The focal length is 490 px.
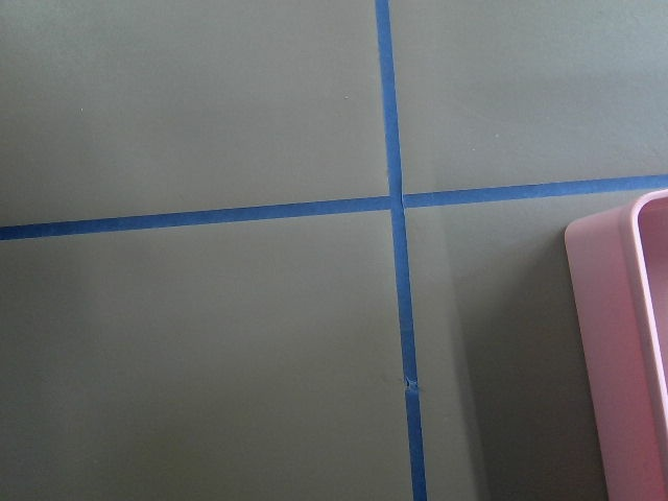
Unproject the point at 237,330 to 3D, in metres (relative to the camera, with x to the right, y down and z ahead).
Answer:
(-0.071, 0.056, 0.355)

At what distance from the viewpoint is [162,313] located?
1.166 feet

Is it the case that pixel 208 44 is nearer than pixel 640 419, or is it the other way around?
pixel 640 419

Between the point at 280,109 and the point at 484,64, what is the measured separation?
5.99 inches

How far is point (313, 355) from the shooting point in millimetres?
354

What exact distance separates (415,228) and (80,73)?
0.27 m

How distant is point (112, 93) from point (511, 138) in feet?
0.96

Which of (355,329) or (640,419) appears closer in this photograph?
(640,419)

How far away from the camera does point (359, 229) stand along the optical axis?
0.35 metres

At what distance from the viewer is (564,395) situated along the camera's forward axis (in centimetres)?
35.1

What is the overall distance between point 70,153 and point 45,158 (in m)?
0.02

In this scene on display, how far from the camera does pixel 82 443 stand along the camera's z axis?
1.165 ft

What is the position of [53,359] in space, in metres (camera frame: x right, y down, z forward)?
(-0.206, 0.078, 0.356)

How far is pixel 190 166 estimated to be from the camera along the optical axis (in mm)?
355

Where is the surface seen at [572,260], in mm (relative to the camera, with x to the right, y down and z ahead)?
(167, 5, 340)

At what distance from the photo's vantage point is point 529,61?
352mm

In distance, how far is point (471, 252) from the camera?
1.155ft

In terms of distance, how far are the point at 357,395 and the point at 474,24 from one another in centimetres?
28.2

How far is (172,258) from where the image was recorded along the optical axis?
35.6cm

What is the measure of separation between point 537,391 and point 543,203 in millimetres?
137

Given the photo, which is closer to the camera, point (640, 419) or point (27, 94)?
point (640, 419)
